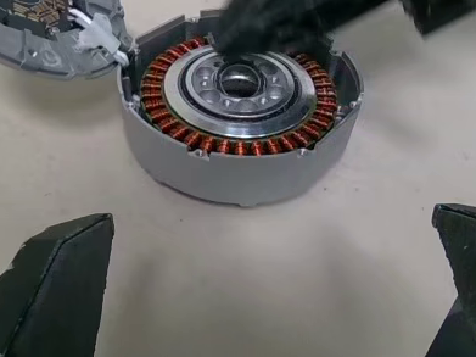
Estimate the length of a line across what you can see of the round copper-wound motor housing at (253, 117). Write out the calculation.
Actual size ≈ 8.5 cm
Edge pixels: (119, 81), (347, 142)
Apparent size = √((347 − 119)² + (142 − 81)²) = 236 px
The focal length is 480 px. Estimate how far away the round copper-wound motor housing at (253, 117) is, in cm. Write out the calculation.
Depth = focal length × actual size / apparent size = 480 × 8.5 / 236 = 17.3 cm
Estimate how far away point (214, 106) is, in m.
0.172
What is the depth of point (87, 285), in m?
0.088
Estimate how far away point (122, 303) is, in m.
0.143
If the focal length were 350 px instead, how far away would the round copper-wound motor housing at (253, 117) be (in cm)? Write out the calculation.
Depth = focal length × actual size / apparent size = 350 × 8.5 / 236 = 12.6 cm
